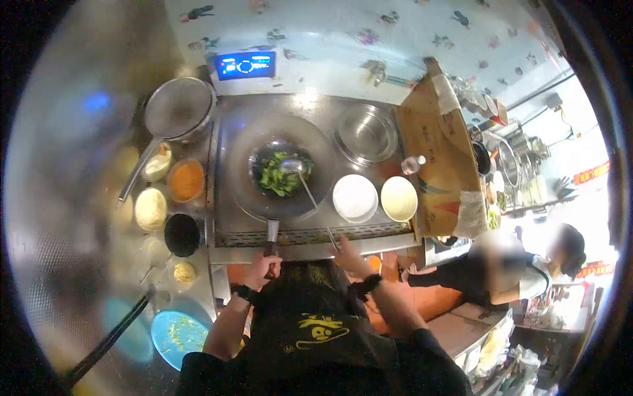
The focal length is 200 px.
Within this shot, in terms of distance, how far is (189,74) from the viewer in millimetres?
623

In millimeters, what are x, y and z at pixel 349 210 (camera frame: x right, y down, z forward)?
(143, 43, 832)

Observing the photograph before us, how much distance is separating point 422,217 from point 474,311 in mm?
1443

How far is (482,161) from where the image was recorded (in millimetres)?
767

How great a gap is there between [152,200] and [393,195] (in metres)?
1.034

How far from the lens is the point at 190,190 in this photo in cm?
69.4

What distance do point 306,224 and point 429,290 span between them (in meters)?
1.579

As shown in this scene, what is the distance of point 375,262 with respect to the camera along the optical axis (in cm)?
113.5

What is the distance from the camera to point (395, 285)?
1.677m

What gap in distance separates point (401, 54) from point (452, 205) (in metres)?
0.718

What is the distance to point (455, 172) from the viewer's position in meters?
0.716

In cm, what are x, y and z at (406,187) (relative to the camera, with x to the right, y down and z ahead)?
(42.0, -5.8, 86.6)

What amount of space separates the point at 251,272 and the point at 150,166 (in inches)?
25.56

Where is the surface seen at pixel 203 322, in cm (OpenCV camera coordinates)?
(-45.6, 50.1, 62.4)

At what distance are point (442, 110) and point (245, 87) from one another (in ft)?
2.818

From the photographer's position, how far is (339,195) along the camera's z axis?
32.69 inches

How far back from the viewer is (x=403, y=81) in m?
0.770

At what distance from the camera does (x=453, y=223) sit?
802 millimetres
